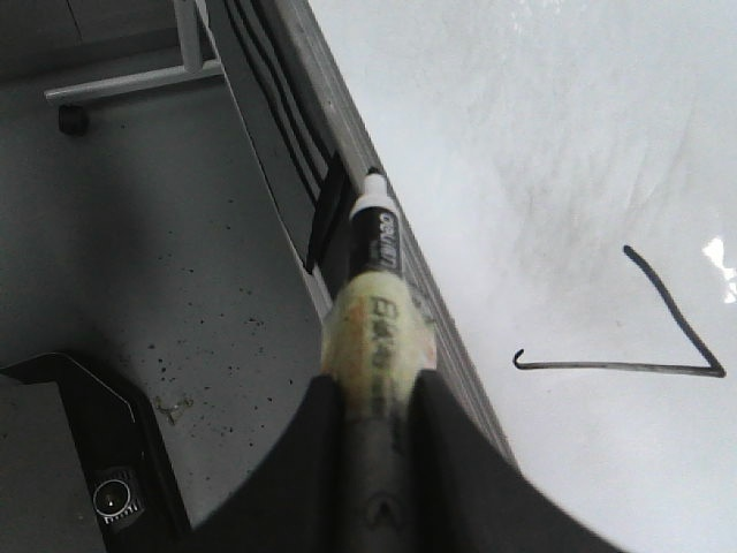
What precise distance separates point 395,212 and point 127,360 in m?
1.000

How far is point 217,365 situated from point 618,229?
93.7cm

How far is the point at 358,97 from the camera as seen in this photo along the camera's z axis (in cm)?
30.6

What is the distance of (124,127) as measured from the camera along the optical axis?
3.930ft

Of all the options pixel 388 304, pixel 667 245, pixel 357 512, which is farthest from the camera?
pixel 667 245

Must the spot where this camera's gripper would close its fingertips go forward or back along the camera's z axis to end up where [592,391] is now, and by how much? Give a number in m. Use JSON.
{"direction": "forward", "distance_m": 0.121}

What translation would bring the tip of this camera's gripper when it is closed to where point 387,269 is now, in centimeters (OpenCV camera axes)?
(0.3, -3.1, 1.7)

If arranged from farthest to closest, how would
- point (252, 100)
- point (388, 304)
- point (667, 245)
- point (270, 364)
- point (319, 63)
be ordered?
point (270, 364) > point (252, 100) > point (319, 63) > point (667, 245) > point (388, 304)

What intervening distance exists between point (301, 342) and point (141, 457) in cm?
34.7

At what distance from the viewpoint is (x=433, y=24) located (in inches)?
10.95

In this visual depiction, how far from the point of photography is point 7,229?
1.073 metres

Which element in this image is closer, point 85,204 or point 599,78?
point 599,78

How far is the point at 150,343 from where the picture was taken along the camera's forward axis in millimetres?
1049

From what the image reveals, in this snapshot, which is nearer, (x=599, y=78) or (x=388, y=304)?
(x=388, y=304)

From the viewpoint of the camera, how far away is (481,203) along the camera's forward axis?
0.267 meters

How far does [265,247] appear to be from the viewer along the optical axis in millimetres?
1162

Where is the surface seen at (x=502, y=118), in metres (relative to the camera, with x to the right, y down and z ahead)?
(0.059, -0.067, 0.260)

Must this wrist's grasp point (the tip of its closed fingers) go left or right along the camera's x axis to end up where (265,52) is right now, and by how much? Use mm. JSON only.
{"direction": "left", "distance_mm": 100}

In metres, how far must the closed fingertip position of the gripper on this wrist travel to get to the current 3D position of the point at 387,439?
0.019

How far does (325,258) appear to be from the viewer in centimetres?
65.0

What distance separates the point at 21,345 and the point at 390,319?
3.574 feet

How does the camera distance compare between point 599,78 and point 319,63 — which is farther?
point 319,63

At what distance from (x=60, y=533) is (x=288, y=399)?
451 millimetres

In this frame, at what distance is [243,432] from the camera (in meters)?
1.025

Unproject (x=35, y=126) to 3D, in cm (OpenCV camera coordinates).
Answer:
(-68.8, -28.1, 115.8)

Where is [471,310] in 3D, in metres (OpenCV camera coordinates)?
(0.047, 0.022, 0.271)

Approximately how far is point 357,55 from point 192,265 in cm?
89.3
